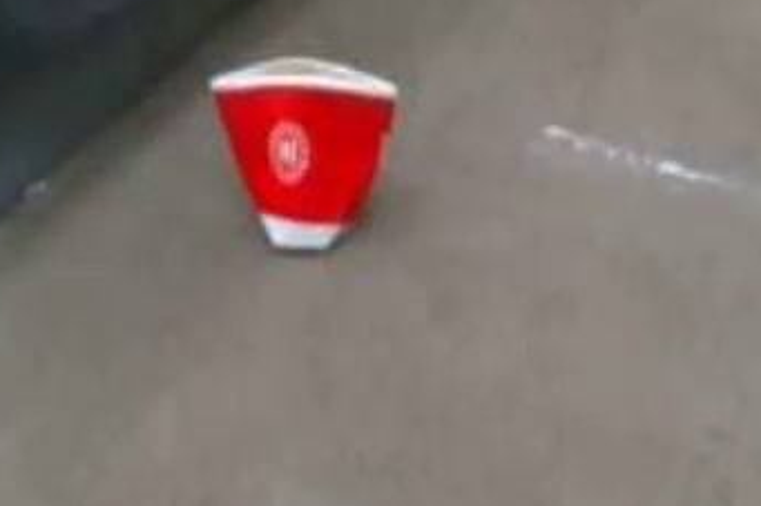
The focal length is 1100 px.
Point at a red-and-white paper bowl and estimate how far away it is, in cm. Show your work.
Location: (306, 125)
Edges: (239, 172), (391, 125)
Apparent size = sqrt((391 - 239)**2 + (172 - 125)**2) = 159 px
True size ~ 12.5 cm
Distance = focal length * true size / apparent size = 1100 * 12.5 / 159 = 86.5 cm
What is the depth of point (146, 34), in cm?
107.3
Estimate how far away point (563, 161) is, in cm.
91.8
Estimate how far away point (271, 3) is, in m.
1.217
